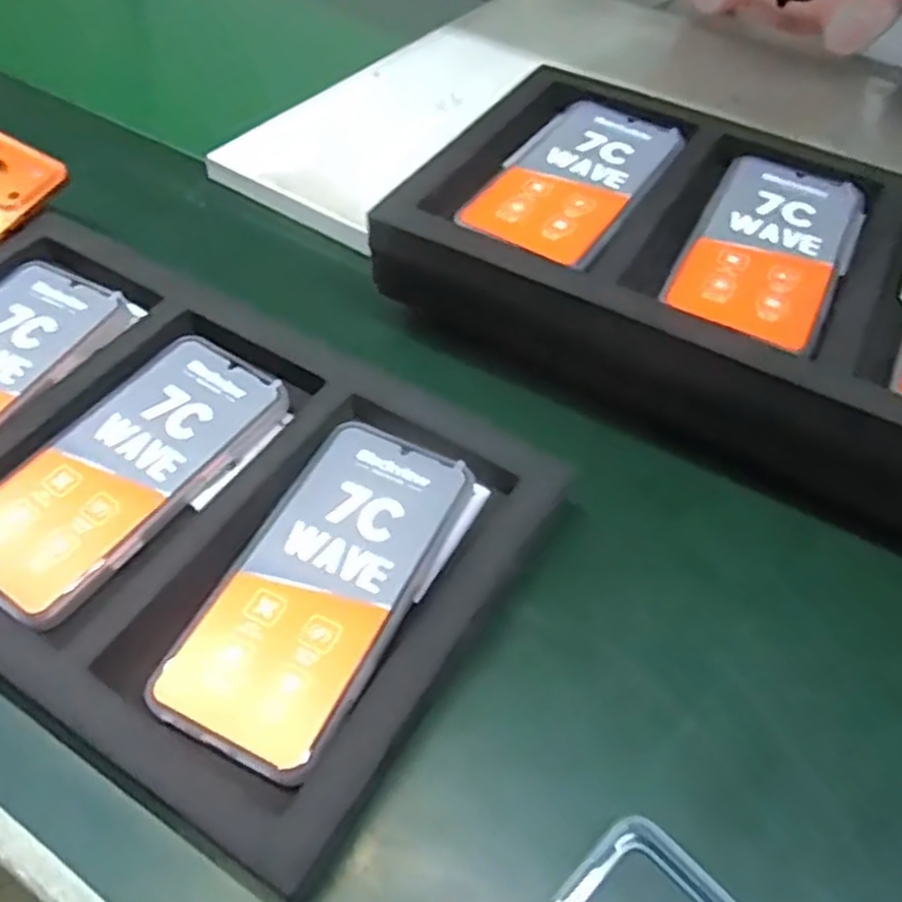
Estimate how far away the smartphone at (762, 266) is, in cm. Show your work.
Opposite edges: (804, 173), (731, 330)
Physical size across the line of sight ≈ 9.6 cm
Apparent size = sqrt((804 - 731)^2 + (330 - 173)^2) = 173 px
Focal length ≈ 800 px
Distance = focal length * physical size / apparent size = 800 * 9.6 / 173 = 44.4 cm
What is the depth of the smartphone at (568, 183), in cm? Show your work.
Opposite edges: (454, 220), (683, 139)
Physical size across the line of sight ≈ 14.5 cm
Apparent size = sqrt((683 - 454)^2 + (220 - 139)^2) = 243 px
Distance = focal length * physical size / apparent size = 800 * 14.5 / 243 = 47.7 cm
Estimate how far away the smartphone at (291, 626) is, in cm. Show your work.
Opposite edges: (423, 449), (217, 750)
Physical size across the line of sight ≈ 16.4 cm
Apparent size = sqrt((423 - 217)^2 + (750 - 449)^2) = 365 px
Distance = focal length * physical size / apparent size = 800 * 16.4 / 365 = 35.9 cm
